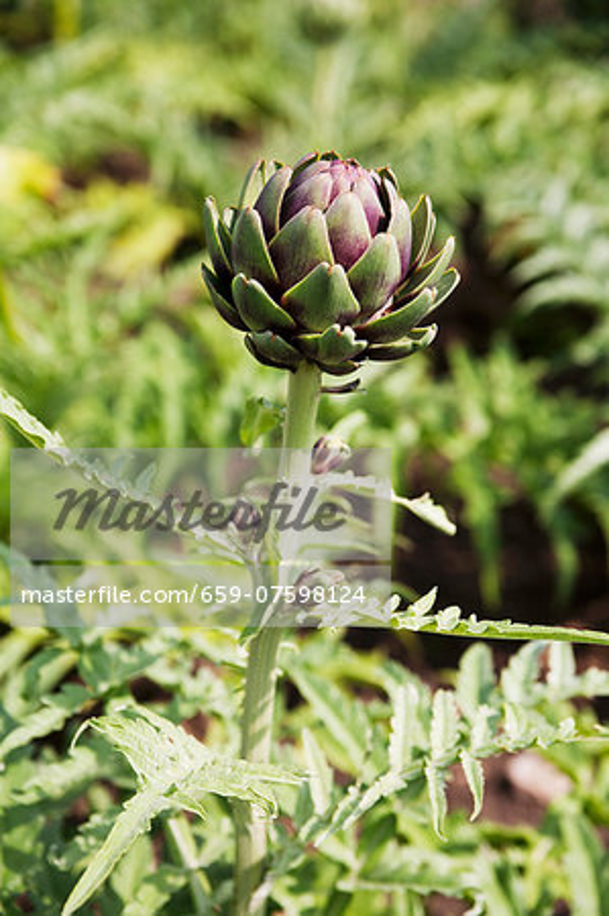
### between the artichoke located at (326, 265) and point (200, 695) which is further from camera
point (200, 695)

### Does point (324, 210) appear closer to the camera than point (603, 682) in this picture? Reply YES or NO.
YES

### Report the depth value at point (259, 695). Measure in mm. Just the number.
595

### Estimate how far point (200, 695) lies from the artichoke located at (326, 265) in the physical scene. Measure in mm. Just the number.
254

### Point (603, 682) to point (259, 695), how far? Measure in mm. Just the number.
161

